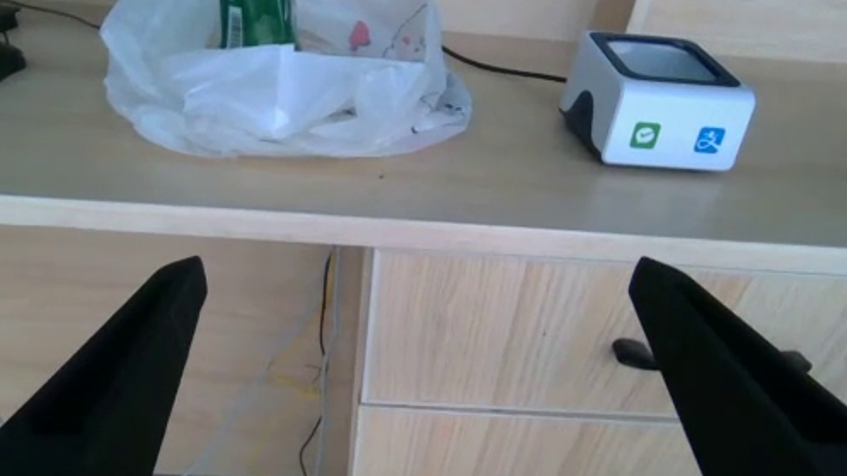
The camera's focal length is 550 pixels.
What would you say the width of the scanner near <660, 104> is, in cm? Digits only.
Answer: 13.0
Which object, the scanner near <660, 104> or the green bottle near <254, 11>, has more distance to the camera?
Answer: green bottle
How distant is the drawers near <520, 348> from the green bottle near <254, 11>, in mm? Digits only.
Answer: 322
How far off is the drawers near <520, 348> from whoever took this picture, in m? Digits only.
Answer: 0.358
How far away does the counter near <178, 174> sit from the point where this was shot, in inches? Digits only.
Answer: 12.7
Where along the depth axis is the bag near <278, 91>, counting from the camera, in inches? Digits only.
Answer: 10.4
